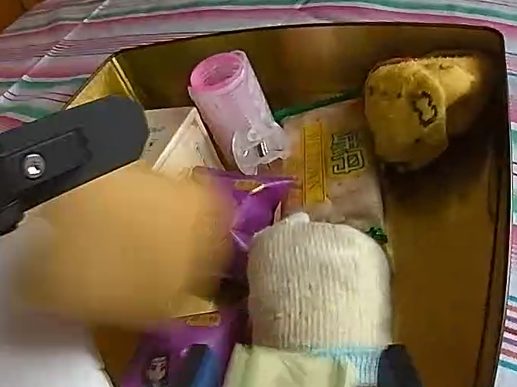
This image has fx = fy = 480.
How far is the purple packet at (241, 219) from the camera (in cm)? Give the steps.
True size: about 5.1 cm
Opposite edges: (236, 279), (246, 175)
Apparent size = sqrt((246 - 236)^2 + (279 - 175)^2) = 104 px
Depth = focal length * true size / apparent size = 480 * 5.1 / 104 = 23.5 cm
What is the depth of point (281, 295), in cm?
17.5
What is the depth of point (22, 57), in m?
0.557
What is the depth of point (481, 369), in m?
0.175
